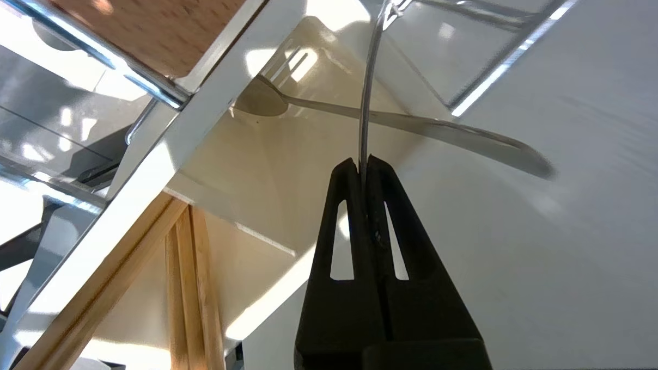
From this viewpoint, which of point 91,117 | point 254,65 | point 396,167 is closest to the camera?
point 254,65

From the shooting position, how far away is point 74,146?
2.001 ft

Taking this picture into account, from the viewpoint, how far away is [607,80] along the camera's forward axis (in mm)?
139

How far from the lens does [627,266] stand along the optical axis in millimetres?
111

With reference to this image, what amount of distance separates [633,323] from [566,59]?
0.110m

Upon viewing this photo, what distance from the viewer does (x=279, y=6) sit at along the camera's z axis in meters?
0.092

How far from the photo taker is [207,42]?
0.095 metres

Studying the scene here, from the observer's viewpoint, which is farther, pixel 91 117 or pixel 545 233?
pixel 91 117

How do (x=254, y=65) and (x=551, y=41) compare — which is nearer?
(x=254, y=65)

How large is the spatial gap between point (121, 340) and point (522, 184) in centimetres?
17.5

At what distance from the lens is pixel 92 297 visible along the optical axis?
139mm

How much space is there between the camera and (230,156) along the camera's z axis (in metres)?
0.171

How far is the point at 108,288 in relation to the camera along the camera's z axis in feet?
0.462

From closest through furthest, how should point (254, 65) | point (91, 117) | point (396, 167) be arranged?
point (254, 65)
point (396, 167)
point (91, 117)

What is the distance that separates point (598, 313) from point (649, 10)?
122 millimetres

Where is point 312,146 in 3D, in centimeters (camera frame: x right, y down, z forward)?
(-0.9, -2.0, 18.6)

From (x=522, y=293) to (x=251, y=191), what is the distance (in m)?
0.116

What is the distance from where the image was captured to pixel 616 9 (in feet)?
0.486

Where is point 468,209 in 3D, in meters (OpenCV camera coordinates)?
(0.061, 0.011, 0.154)

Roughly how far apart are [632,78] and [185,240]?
205 millimetres

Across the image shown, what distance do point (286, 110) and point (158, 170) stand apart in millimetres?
120

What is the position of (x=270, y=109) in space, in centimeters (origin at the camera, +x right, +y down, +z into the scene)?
(-3.6, -4.6, 21.8)
